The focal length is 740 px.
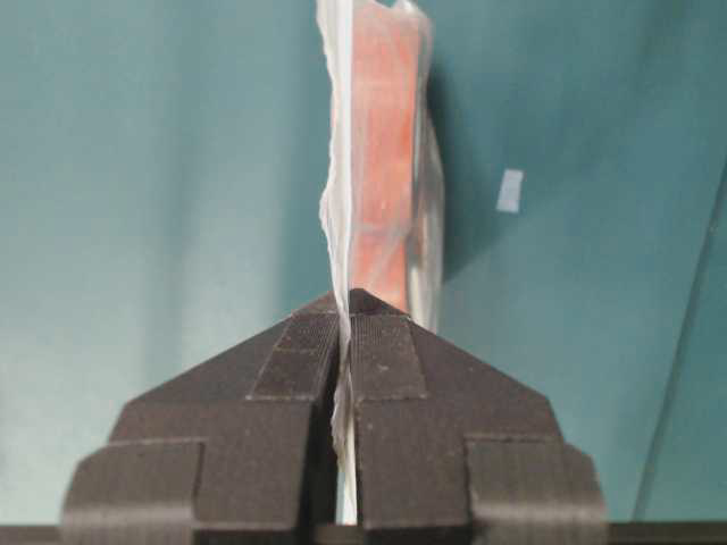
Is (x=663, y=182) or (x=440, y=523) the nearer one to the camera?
(x=440, y=523)

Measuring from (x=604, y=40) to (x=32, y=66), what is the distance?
0.249 meters

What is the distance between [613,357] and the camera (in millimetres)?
334

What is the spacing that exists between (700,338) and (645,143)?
3.58 inches

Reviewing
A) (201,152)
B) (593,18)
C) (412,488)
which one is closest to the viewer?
(412,488)

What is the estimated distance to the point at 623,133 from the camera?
307 millimetres

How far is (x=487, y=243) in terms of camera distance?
12.90 inches

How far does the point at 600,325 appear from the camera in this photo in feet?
1.086

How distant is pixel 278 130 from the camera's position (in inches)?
12.84

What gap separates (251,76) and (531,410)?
267 mm

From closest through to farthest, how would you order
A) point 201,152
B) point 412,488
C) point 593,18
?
point 412,488
point 593,18
point 201,152

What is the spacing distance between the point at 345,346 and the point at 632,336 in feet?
0.779

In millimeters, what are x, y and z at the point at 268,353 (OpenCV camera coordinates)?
(-13, 10, 109)

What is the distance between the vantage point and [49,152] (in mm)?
344

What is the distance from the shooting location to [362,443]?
8.6 centimetres

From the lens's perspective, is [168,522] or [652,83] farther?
[652,83]

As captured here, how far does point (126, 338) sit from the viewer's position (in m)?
0.366

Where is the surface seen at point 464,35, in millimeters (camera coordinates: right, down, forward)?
(43, -102, 304)

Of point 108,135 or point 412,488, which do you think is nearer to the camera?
point 412,488

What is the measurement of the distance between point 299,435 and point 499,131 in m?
0.245

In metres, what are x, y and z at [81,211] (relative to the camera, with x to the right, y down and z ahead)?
(-0.132, -0.034, 0.350)

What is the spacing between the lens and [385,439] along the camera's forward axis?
82 mm

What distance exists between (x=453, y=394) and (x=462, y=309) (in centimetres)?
24.9
